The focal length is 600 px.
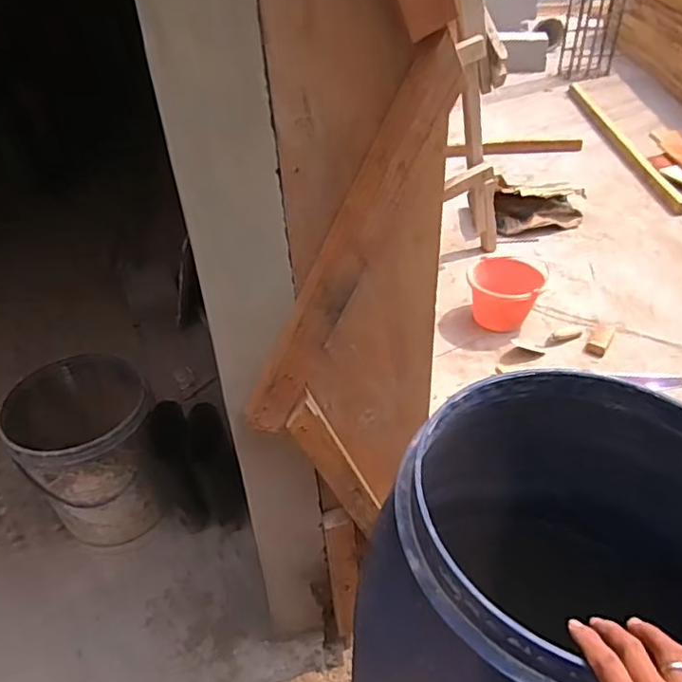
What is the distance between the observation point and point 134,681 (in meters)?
1.341

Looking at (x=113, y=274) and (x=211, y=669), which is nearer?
(x=211, y=669)

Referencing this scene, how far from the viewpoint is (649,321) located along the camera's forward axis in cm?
199.4

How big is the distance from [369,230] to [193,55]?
273mm

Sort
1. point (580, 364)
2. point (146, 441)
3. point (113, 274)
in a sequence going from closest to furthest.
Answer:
point (146, 441), point (580, 364), point (113, 274)

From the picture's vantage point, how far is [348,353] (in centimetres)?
91.5

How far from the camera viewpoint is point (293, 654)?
4.497 ft

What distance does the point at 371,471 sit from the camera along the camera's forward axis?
107.3 cm

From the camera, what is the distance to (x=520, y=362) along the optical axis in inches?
70.37

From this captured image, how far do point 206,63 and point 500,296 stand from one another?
143.4 centimetres

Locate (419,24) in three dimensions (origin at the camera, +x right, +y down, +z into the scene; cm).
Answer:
(8.1, -32.2, 61.5)

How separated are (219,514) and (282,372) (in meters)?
0.786

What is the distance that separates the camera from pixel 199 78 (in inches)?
24.96

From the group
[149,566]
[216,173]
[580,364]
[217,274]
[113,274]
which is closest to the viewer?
[216,173]

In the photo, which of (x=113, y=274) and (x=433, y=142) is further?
(x=113, y=274)

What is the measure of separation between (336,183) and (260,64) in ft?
0.512

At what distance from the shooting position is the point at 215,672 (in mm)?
1346

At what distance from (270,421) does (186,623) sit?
0.803 meters

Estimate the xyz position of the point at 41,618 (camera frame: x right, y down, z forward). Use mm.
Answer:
(-715, 665, 1433)

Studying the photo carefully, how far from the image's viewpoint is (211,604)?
1.434 m

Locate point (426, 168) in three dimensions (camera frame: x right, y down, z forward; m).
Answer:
(0.104, -0.209, 0.727)

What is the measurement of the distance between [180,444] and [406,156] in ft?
2.932
